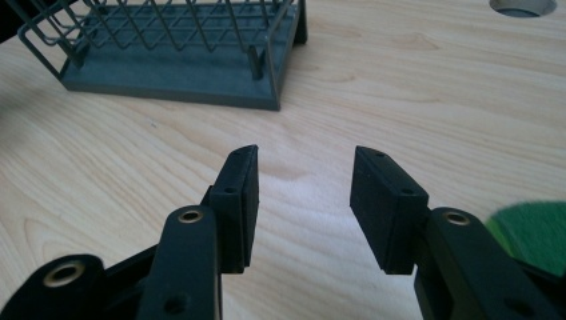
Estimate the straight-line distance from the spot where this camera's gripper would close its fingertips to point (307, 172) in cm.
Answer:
7.8

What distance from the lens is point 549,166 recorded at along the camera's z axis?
0.168m

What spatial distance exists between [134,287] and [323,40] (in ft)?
0.868

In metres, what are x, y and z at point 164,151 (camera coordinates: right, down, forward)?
(-0.089, -0.006, 0.219)

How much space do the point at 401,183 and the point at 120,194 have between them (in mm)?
191

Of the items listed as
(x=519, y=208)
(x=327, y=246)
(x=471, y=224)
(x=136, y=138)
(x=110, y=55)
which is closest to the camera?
(x=471, y=224)

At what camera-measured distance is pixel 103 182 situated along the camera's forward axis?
0.210 metres

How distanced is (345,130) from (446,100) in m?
0.078

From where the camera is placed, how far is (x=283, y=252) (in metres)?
0.161

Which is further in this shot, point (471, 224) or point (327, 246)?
point (327, 246)

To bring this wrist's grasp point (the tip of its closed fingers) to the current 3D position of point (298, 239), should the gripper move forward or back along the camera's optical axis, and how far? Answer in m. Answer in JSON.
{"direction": "forward", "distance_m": 0.052}

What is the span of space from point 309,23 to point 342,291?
0.256m

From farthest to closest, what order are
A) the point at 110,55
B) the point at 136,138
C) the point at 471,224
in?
the point at 110,55
the point at 136,138
the point at 471,224

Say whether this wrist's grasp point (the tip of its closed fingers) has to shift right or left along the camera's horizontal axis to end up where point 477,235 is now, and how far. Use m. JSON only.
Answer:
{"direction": "right", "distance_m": 0.034}

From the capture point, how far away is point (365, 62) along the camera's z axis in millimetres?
248

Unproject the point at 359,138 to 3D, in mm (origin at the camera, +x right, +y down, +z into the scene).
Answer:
(53, -15, 201)

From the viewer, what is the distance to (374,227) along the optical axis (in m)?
0.089

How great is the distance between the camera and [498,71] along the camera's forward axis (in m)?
0.219

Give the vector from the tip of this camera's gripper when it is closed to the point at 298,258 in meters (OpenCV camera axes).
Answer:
(0.000, 0.047, 0.046)

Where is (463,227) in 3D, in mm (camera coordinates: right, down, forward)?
(42, 16, 67)

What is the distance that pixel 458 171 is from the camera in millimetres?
175

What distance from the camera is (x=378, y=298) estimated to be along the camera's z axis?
14.1 cm

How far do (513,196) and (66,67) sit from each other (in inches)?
14.81

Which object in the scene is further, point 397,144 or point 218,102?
point 218,102

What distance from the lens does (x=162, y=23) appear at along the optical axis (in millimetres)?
235

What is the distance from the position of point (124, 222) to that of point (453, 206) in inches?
7.89

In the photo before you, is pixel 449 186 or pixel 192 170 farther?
pixel 192 170
